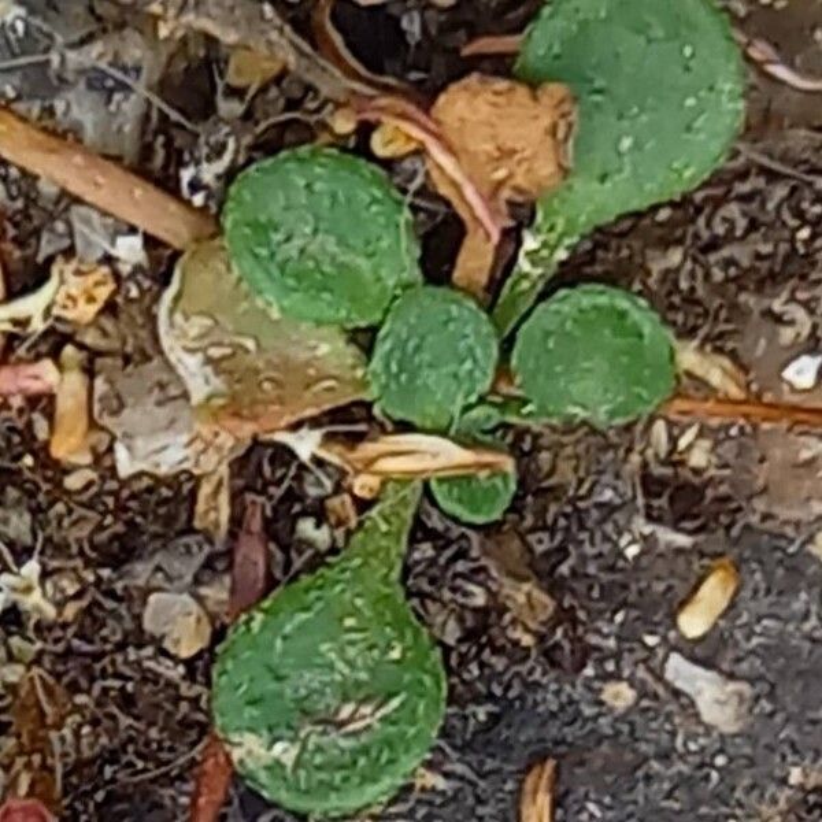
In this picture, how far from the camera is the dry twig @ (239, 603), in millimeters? 117 millimeters
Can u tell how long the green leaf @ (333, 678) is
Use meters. 0.01 meters
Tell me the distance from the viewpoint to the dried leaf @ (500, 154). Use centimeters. 11 centimeters
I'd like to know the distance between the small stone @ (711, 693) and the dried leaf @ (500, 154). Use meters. 0.02 meters
